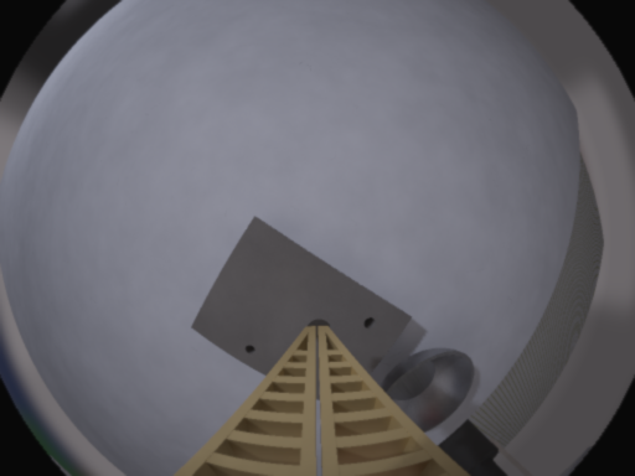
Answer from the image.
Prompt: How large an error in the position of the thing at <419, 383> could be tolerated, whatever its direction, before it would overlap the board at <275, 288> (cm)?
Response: 1.2

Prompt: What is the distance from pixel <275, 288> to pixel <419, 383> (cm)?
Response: 15.4

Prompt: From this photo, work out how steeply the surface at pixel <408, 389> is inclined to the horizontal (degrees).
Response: 0

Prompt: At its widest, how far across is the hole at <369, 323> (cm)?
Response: 0.8

